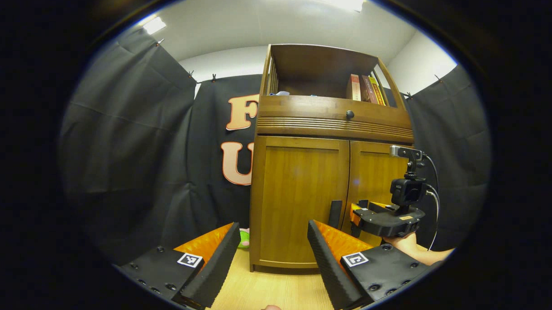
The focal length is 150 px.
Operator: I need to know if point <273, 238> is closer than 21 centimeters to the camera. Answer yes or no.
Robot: no
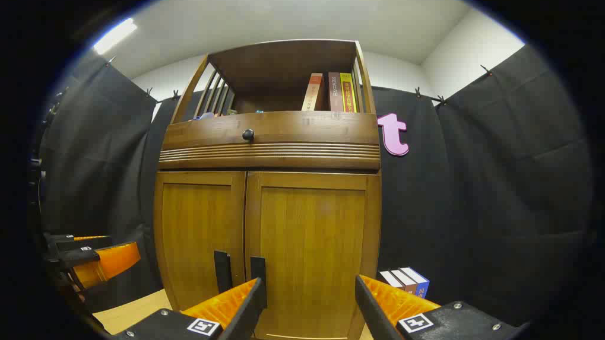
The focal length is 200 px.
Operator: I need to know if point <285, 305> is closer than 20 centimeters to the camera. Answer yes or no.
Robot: no
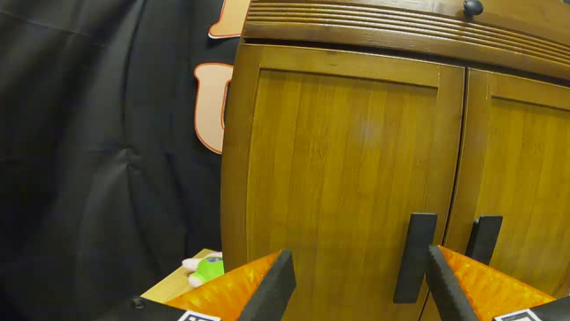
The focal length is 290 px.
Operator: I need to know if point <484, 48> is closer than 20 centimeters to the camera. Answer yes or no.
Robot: no
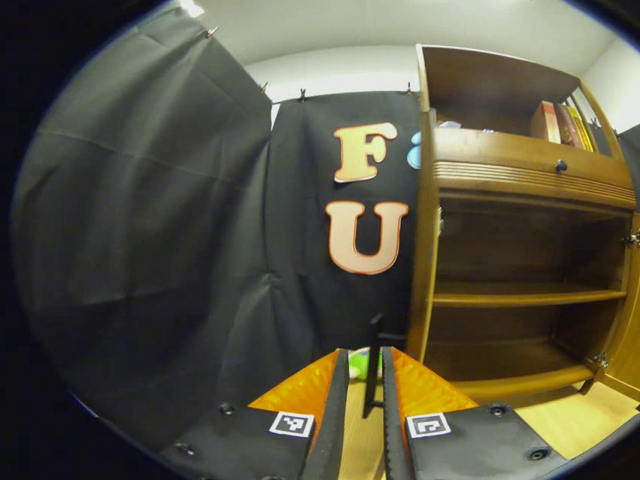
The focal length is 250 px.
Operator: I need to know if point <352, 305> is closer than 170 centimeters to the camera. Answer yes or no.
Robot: yes
